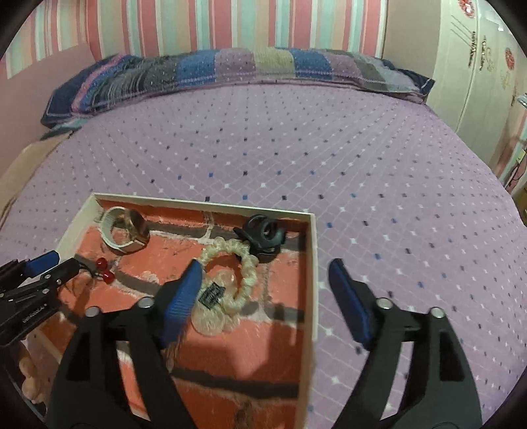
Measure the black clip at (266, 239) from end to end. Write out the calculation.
Actual size ≈ 4.7 cm
Edge pixels: (250, 217), (277, 254)
Apparent size = √((277 − 250)² + (254 − 217)²) = 46 px
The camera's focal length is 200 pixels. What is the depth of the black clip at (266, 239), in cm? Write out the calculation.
Distance from the camera = focal length × actual size ÷ apparent size = 200 × 4.7 ÷ 46 = 20.4 cm
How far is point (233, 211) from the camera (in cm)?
22.9
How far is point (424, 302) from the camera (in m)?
0.17
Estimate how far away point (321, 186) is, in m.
0.29
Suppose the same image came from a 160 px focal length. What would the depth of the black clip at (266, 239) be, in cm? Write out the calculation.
Distance from the camera = focal length × actual size ÷ apparent size = 160 × 4.7 ÷ 46 = 16.3 cm
